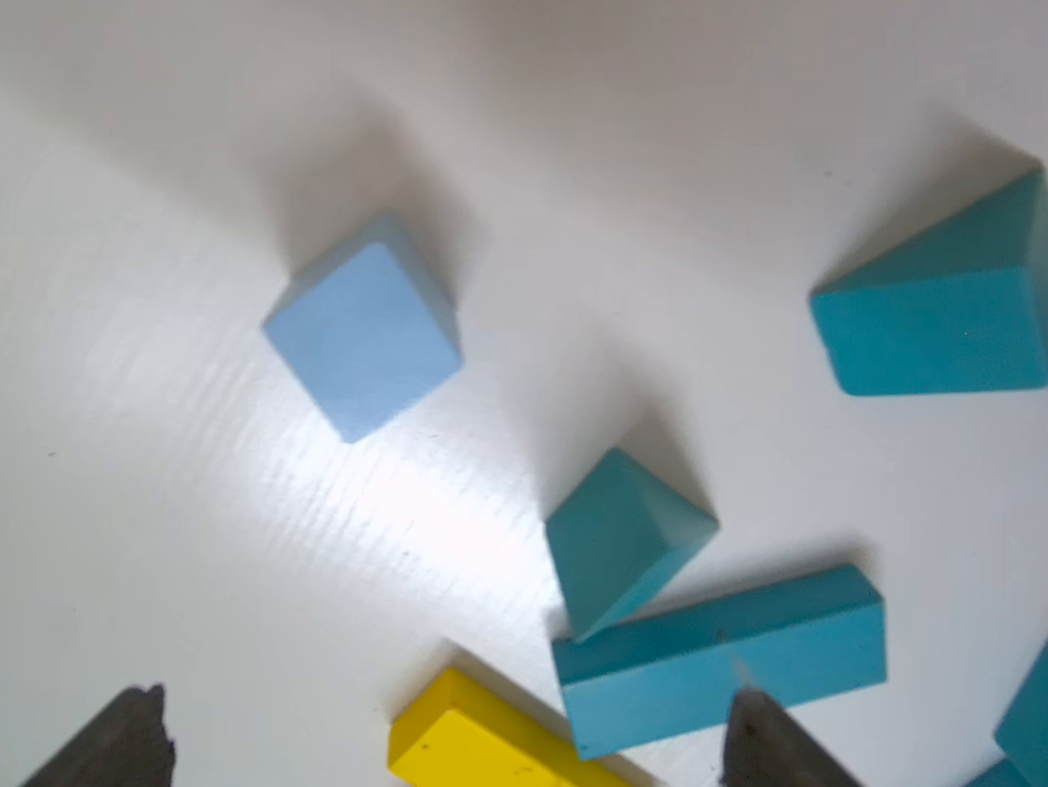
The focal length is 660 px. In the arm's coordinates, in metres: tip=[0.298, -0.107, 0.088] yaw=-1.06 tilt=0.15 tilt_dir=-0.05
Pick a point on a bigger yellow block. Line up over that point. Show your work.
Bigger yellow block: at (470, 749)
Where the gripper would land: (420, 454)
Gap right in the picture ≈ 0.013 m
Gap up in the picture ≈ -0.082 m
Picture right, in the arm's axes = (cos(yaw), sin(yaw)) = (cos(-1.06), sin(-1.06)) = (0.489, -0.872)
Picture up, in the arm's axes = (-sin(yaw), cos(yaw)) = (0.872, 0.489)
Move = gap right × picture right + gap up × picture up = 0.013 × (0.489, -0.872) + (-0.082) × (0.872, 0.489) = (-0.065, -0.051) m
New position = tip + move = (0.298, -0.107) + (-0.065, -0.051) = (0.233, -0.158) m
Length of the move = √((-0.065)² + (-0.051)²) = 0.083 m
Already lined up (within 0.02 m)? 0.083 ≥ 0.02, so no
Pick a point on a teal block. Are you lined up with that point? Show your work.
Teal block: at (940, 316)
Where the gripper would land: (420, 454)
Gap right in the picture ≈ 0.112 m
Gap up in the picture ≈ 0.040 m
Picture right, in the arm's axes = (cos(yaw), sin(yaw)) = (cos(-1.06), sin(-1.06)) = (0.489, -0.872)
Picture up, in the arm's axes = (-sin(yaw), cos(yaw)) = (0.872, 0.489)
Move = gap right × picture right + gap up × picture up = 0.112 × (0.489, -0.872) + 0.040 × (0.872, 0.489) = (0.090, -0.078) m
New position = tip + move = (0.298, -0.107) + (0.090, -0.078) = (0.388, -0.185) m
Length of the move = √(0.090² + (-0.078)²) = 0.119 m
Lined up (within 0.02 m)? 0.119 ≥ 0.02, so no
